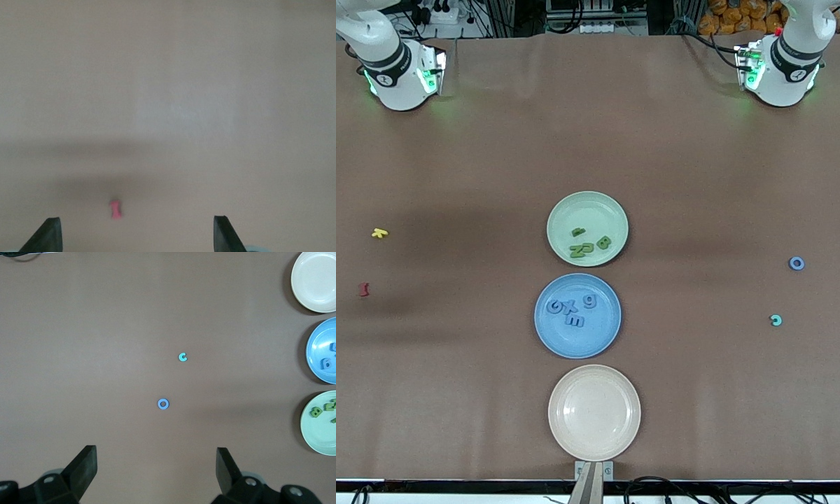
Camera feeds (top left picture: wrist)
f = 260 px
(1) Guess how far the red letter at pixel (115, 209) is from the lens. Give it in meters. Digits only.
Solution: 0.469
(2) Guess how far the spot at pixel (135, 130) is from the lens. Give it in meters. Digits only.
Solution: 0.481
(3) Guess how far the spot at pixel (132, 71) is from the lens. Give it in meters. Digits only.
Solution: 0.482
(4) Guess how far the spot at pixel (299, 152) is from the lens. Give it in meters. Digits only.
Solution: 0.504
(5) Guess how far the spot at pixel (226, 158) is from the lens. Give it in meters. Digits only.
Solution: 0.493
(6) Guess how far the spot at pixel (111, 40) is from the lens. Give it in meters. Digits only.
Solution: 0.481
